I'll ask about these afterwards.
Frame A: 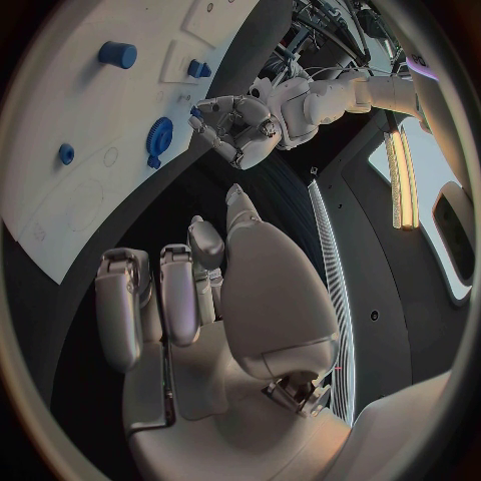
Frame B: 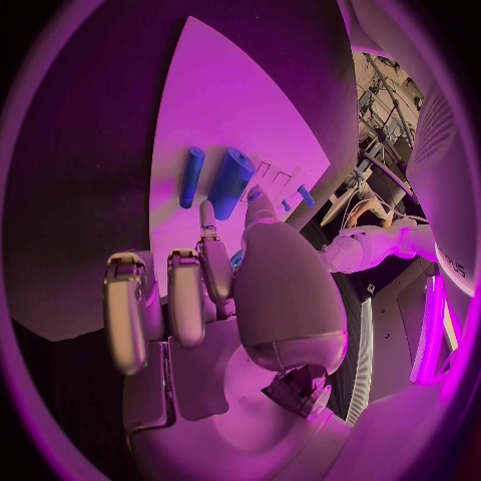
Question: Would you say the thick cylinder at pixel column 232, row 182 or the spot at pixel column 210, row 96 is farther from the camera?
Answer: The thick cylinder at pixel column 232, row 182

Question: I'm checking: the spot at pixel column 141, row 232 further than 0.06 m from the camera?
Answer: Yes

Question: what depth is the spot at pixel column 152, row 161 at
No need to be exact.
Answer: 0.1 m

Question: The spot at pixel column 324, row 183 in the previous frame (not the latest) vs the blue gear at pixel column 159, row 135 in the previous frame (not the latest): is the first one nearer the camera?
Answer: No

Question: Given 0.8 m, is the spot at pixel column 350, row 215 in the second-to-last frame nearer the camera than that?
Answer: No

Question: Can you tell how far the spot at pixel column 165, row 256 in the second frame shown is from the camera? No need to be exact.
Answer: 0.2 m

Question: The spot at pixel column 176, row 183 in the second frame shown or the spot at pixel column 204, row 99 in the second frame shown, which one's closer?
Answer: The spot at pixel column 204, row 99 in the second frame shown

